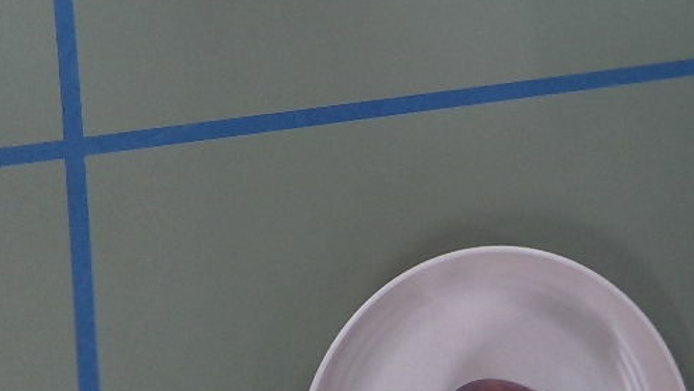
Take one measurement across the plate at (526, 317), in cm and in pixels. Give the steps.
Real size ≈ 17.9 cm
Edges: (325, 355), (670, 355)
Size in pixels = 670 - 325 = 345 px
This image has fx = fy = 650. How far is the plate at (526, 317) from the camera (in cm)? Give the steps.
Depth = focal length × real size / size in pixels = 650 × 17.9 / 345 = 33.7 cm
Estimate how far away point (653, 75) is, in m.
0.393
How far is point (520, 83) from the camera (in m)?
0.384
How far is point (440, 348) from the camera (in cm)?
34.9
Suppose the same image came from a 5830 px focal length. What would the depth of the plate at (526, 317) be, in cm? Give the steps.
Depth = focal length × real size / size in pixels = 5830 × 17.9 / 345 = 302.5 cm
